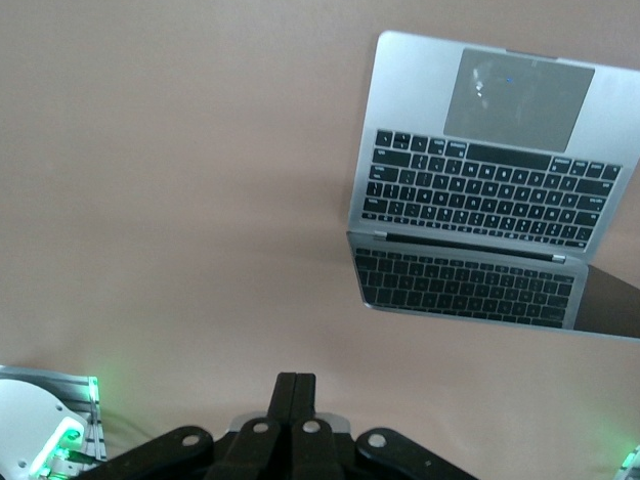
> depth from camera for the laptop seen at (481,192)
Report lengths in inches. A rough figure will do. Answer in JSON.
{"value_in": 17}
> How far away does the surface at (185,40) sit from the point where this was shot, in inches? A rough figure will do. Answer in JSON.
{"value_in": 15}
> What's the distance to the surface at (556,434) from the camera position, in inches? A rough figure will do. Answer in JSON.
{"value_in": 23}
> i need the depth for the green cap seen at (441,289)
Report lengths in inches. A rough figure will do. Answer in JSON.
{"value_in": null}
